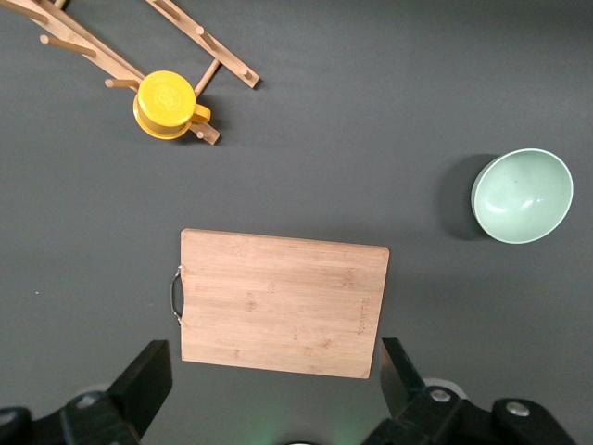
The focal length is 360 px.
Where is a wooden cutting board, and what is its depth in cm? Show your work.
Location: (274, 303)
Opposite edges: (184, 295), (379, 313)
Span in pixels = √((379 - 184)² + (313 - 295)²) = 196 px
Actual span ≈ 32.5 cm
Distance = focal length · actual span / span in pixels = 360 · 32.5 / 196 = 59.7 cm
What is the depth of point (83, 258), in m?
0.599
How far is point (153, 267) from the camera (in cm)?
59.9
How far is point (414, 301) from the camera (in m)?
0.600
